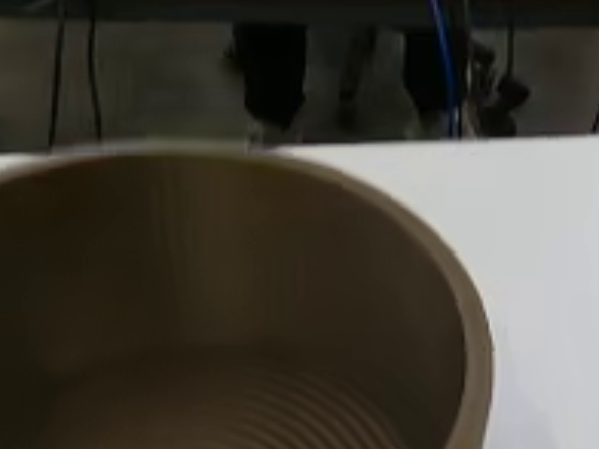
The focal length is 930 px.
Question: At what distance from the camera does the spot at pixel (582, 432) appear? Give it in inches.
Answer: 14.9 inches

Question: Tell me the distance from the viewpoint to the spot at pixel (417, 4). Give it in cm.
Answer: 99.7 centimetres

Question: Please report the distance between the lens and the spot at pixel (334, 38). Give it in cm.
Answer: 233.2 centimetres

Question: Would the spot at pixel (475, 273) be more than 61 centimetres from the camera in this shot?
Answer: nope

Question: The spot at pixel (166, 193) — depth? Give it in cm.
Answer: 30.1 centimetres

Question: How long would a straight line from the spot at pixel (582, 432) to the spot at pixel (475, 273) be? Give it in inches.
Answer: 4.0 inches

